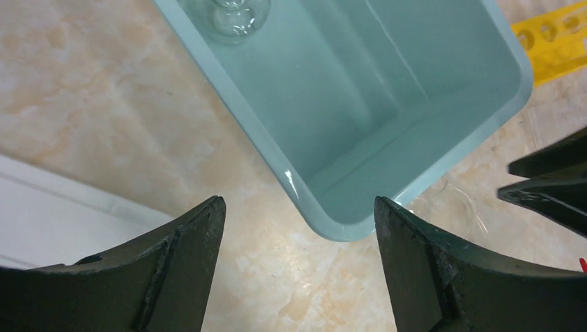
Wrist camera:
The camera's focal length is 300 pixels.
Question: Between the pale teal plastic bin located at (443,90) and point (415,237), which is further from where the shot was taken?
Options: the pale teal plastic bin located at (443,90) | point (415,237)
Answer: the pale teal plastic bin located at (443,90)

Question: Which is farther away in this picture, point (406,272) or point (146,161)?
Options: point (146,161) | point (406,272)
Answer: point (146,161)

Question: Do you think point (275,46) or point (518,61) is closer to the camera?
Options: point (275,46) | point (518,61)
Answer: point (518,61)

Question: Is point (432,198) nearer than 17 centimetres to the camera or not?
Options: Yes | No
Answer: No

Question: What distance separates point (317,91) from the camera?
Options: 19.6 centimetres | 34.4 centimetres | 11.2 centimetres
Answer: 34.4 centimetres

